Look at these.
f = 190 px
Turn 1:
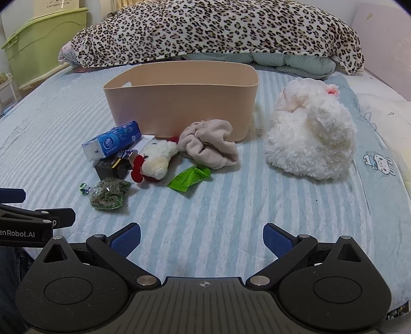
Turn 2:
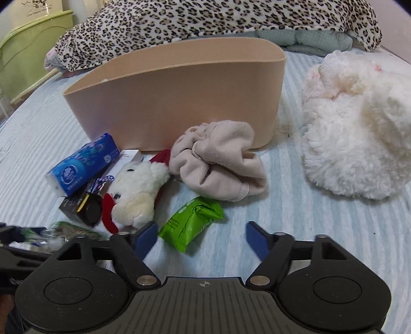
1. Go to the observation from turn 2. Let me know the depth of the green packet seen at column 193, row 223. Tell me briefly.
The camera is 15.9 cm from the green packet seen at column 193, row 223.
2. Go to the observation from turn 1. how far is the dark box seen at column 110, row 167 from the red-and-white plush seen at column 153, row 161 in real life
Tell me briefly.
Approximately 7.5 cm.
